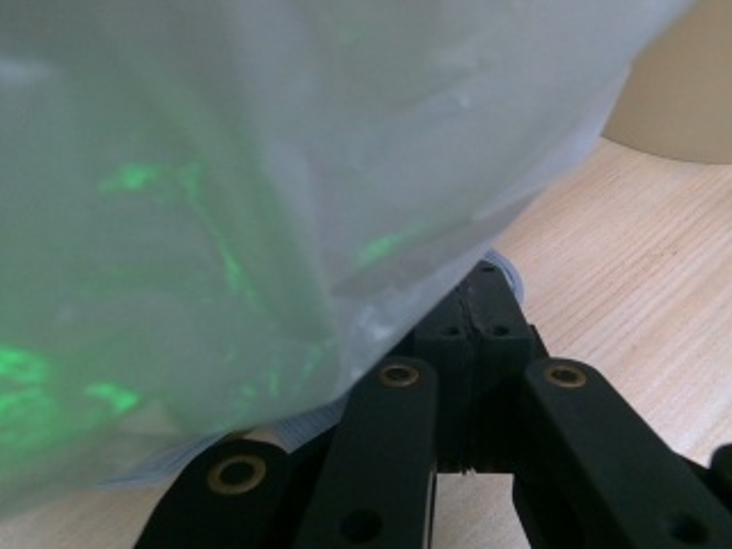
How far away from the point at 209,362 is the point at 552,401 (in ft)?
0.26

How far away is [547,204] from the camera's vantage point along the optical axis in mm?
175

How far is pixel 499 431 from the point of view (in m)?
0.08

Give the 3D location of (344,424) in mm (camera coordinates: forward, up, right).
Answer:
(64, -19, -3)

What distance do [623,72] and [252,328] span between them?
15.6 cm

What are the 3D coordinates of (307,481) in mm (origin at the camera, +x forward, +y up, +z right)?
(64, -26, -7)

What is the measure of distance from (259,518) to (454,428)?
0.04 meters

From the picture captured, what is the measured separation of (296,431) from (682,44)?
6.67 inches

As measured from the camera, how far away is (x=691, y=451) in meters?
0.12

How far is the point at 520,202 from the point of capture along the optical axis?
0.565ft

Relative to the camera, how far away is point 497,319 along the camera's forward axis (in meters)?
0.08

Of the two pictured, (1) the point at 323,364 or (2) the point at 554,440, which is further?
(1) the point at 323,364

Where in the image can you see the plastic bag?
[211,207]

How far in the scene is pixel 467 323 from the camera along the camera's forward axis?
0.08 metres

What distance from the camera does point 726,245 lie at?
0.554 feet

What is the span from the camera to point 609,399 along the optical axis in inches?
2.52

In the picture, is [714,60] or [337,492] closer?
[337,492]
